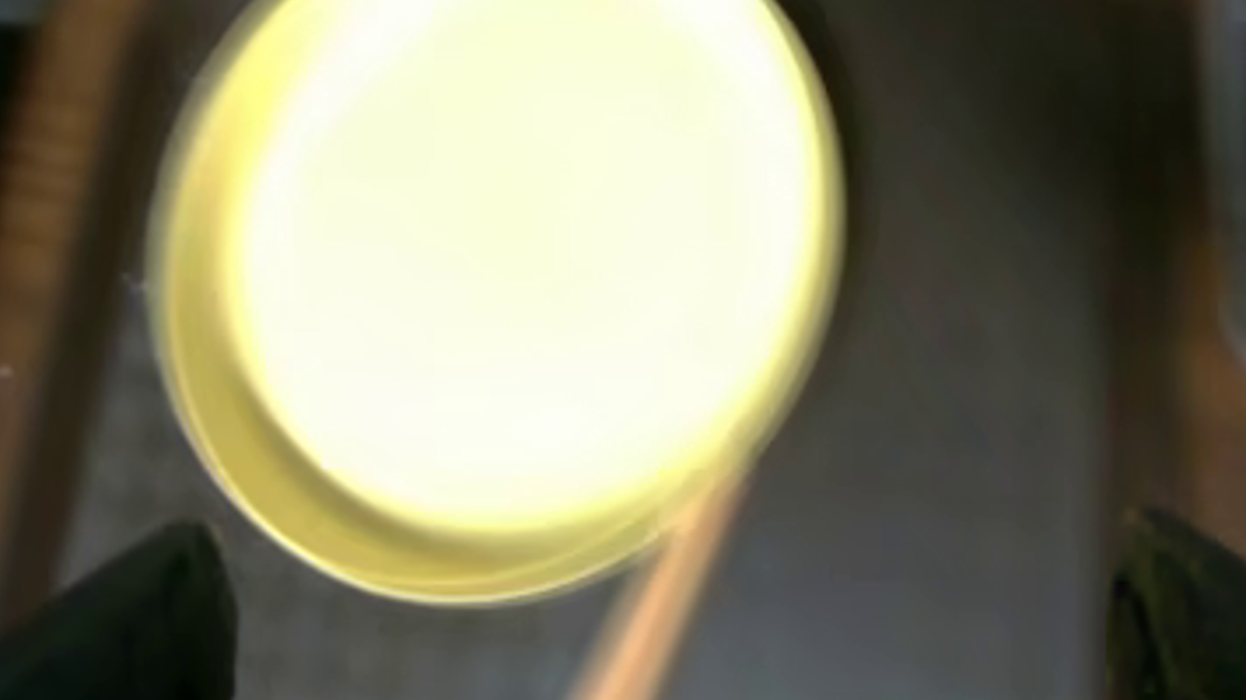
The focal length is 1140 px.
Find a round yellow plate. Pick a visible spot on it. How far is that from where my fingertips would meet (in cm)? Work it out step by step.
Where the fingertips would meet: pixel (645, 615), depth ≈ 9.5 cm
Round yellow plate: pixel (498, 222), depth ≈ 30.2 cm
Ahead = object depth − fingertip depth = 30.2 − 9.5 = 20.7 cm
Right of the fingertips ≈ -3.9 cm
Down from the fingertips ≈ -2.8 cm
Distance = √(ahead² + right² + down²) = √(20.7² + (-3.9)² + (-2.8)²) = 21.2 cm
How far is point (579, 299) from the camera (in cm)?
28.9
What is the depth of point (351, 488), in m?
0.292
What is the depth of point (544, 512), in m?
0.276
